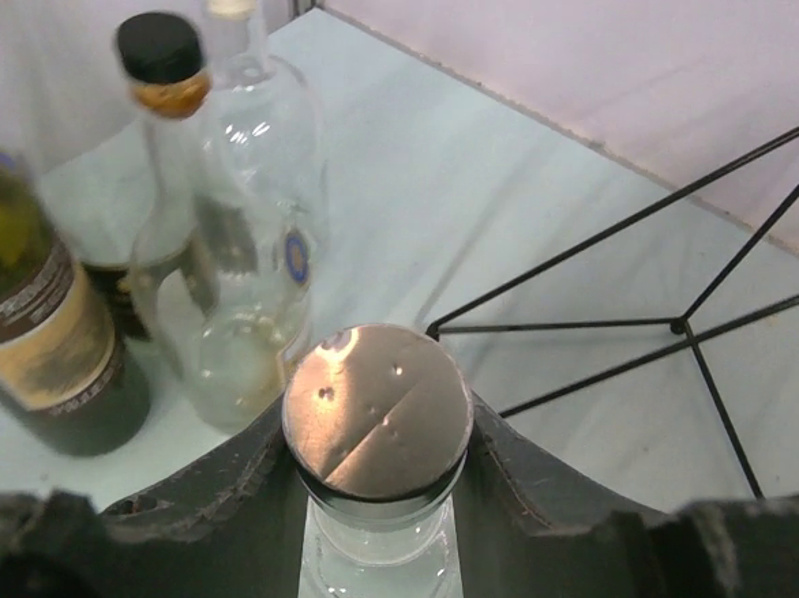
the depth move for the silver cap located at (x=378, y=398) to reach the black cap located at (x=157, y=37), relative to the camera, is farther
The way the silver cap located at (x=378, y=398) must go, vertically in the frame, to land at the black cap located at (x=157, y=37) is up.
The horizontal direction the black cap located at (x=157, y=37) must move in the image to reach the silver cap located at (x=378, y=398) is right.
